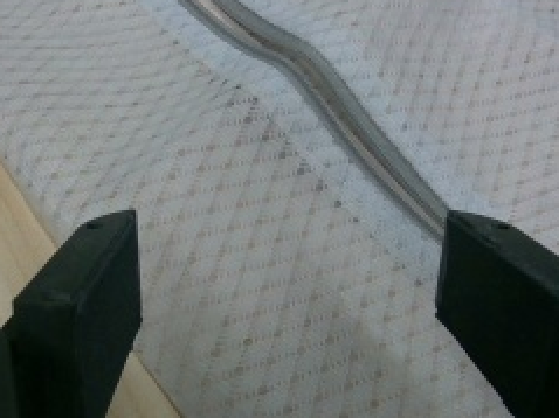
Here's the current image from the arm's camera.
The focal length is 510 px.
<question>Is the zipper at (312, 73) less than 7 centimetres from the camera?</question>
<answer>no</answer>
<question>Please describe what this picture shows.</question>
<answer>The picture shows a pale, patterned mesh fabric with a grey zipper-like strip running across it, a light wooden-looking surface at the lower left, and two dark gripper fingers at the sides.</answer>
<question>Is the spot at pixel (363, 412) out past 19 centimetres from the camera?</question>
<answer>no</answer>
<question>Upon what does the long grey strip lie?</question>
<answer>On the pale patterned fabric.</answer>
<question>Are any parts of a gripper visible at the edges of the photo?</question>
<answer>Yes, two dark gripper fingers are visible at the edges.</answer>
